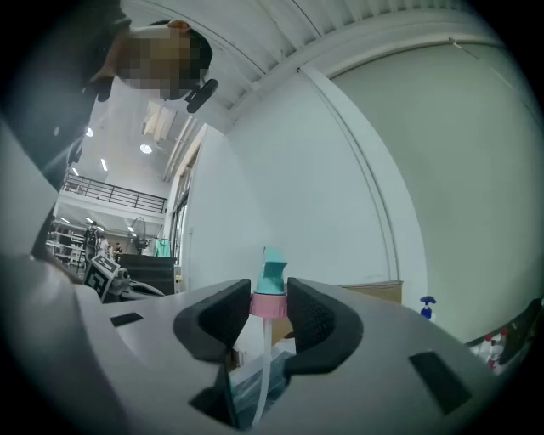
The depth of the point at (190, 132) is 373.3 cm.
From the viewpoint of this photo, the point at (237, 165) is 110.9 cm away.
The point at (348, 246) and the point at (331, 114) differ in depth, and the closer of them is the point at (348, 246).
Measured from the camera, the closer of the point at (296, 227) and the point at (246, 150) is the point at (296, 227).
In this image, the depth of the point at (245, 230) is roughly 84.9 cm.
